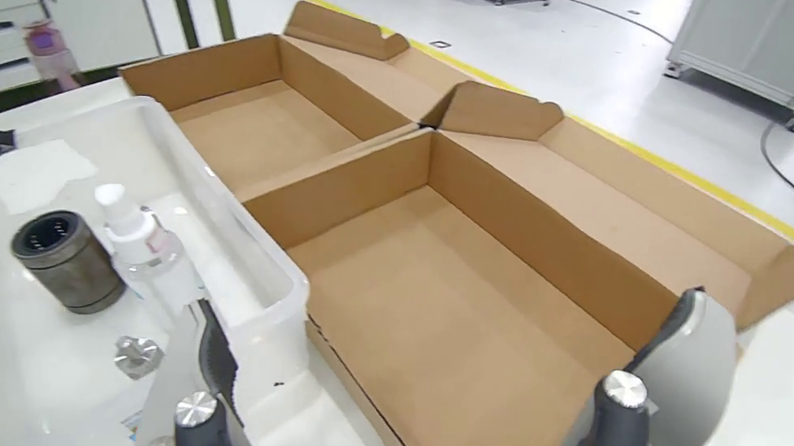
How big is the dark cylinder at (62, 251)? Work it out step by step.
Real size: about 8.5 cm
Edges: (32, 219), (111, 304)
Size in pixels = sqrt((111 - 32)^2 + (304 - 219)^2) = 116 px
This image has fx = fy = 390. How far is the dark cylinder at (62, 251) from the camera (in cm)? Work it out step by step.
Depth = focal length * real size / size in pixels = 390 * 8.5 / 116 = 28.6 cm
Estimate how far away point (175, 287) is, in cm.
25.0
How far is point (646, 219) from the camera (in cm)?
42.3
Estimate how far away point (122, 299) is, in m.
0.326
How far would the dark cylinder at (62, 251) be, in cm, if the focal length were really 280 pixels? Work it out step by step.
Depth = focal length * real size / size in pixels = 280 * 8.5 / 116 = 20.5 cm
